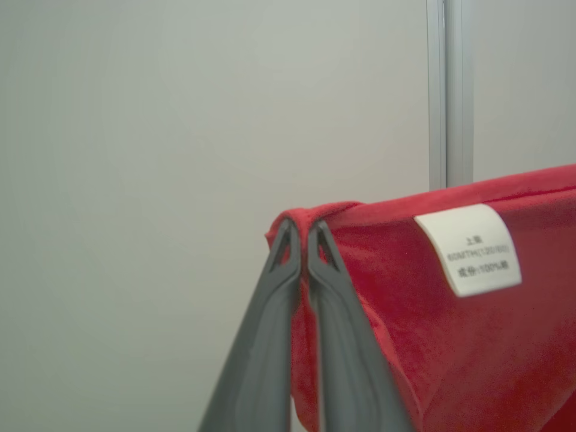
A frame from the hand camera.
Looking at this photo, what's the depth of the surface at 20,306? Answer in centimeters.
~43.1 cm
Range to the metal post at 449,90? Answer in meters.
~0.439 m
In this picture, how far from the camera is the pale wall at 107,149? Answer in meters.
~0.416 m
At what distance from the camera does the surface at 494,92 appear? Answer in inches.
~17.0 in
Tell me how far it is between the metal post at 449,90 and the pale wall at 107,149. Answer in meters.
~0.516 m
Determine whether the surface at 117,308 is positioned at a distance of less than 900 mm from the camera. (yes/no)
yes
